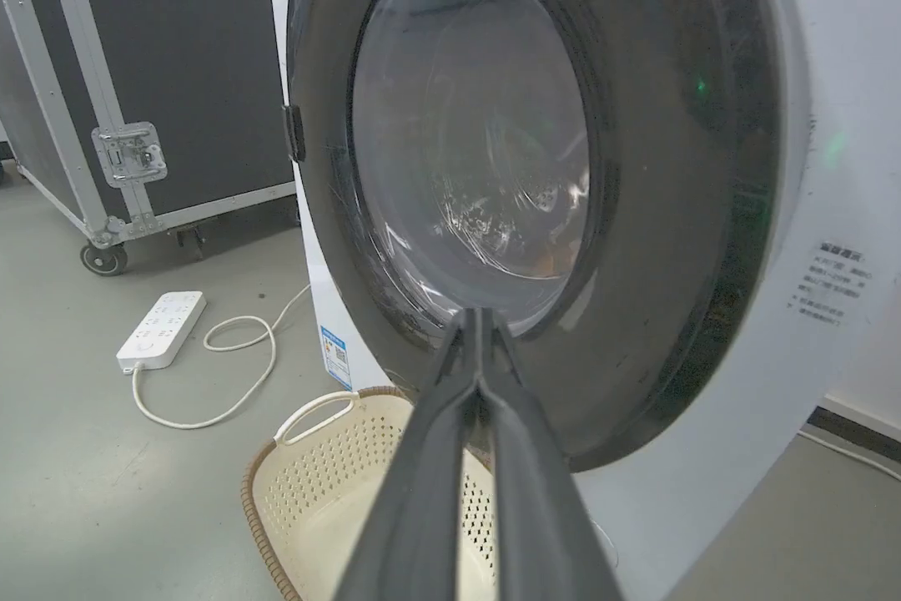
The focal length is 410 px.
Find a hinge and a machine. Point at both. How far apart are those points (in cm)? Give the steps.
Hinge: at (126, 148), depth ≈ 86.6 cm
Machine: at (653, 174), depth ≈ 24.1 cm
Offset across the image ≈ 89.2 cm
Depth offset = 86.6 - 24.1 = 62.5 cm
Distance = √(offset across the image² + depth offset²) = √(89.2² + 62.5²) = 108.9 cm
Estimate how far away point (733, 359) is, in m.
0.28
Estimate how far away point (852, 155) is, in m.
0.20
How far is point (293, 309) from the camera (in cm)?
97.9
